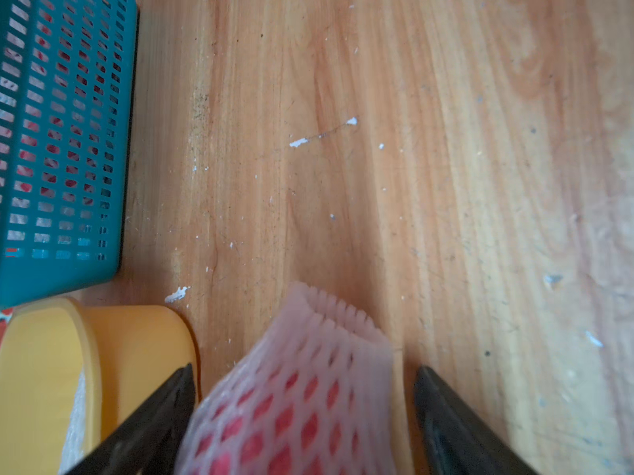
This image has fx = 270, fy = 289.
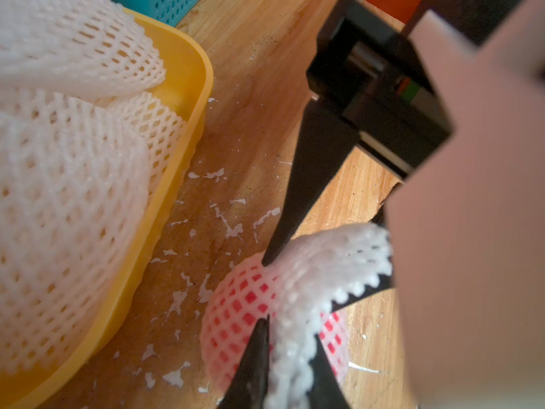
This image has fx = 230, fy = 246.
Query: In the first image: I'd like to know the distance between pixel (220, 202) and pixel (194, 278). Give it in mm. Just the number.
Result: 54
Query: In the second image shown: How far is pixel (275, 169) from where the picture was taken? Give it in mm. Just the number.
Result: 256
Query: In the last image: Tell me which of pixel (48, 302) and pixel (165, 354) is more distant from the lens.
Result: pixel (165, 354)
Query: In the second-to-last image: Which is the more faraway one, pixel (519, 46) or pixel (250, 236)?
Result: pixel (250, 236)
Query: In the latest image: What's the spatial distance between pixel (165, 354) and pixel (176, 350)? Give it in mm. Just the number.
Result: 7
